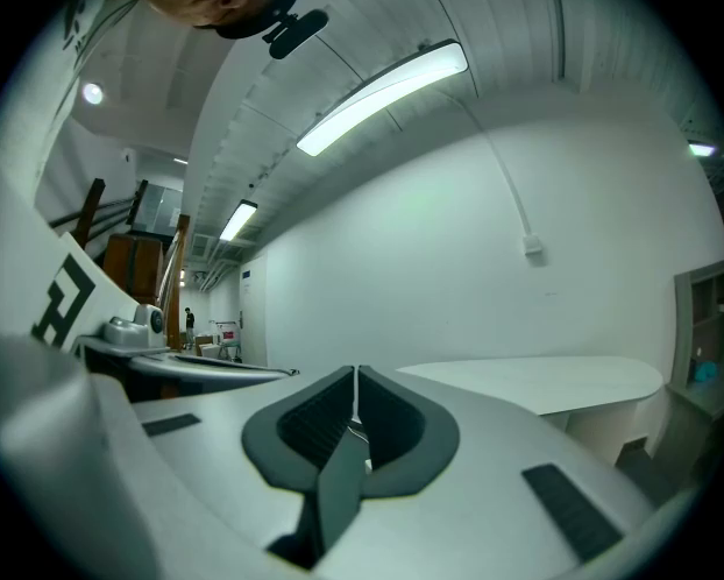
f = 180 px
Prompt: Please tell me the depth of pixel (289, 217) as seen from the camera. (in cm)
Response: Roughly 222.9 cm from the viewpoint.

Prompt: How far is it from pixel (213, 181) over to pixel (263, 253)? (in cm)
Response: It comes to 139.1 cm.

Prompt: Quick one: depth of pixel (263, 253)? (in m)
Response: Close to 2.703 m.

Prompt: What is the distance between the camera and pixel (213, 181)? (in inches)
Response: Its depth is about 58.1 in.

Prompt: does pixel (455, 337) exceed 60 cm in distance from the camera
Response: Yes.

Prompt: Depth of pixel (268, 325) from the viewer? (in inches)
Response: The camera is 95.3 in from pixel (268, 325).

